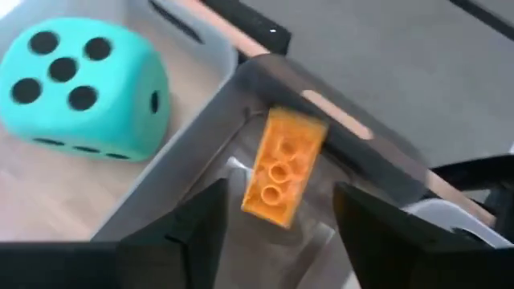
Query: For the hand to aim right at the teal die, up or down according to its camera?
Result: Up
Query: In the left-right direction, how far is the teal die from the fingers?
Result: Left 11.1 cm
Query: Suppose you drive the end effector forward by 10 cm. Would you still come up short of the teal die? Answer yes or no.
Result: No
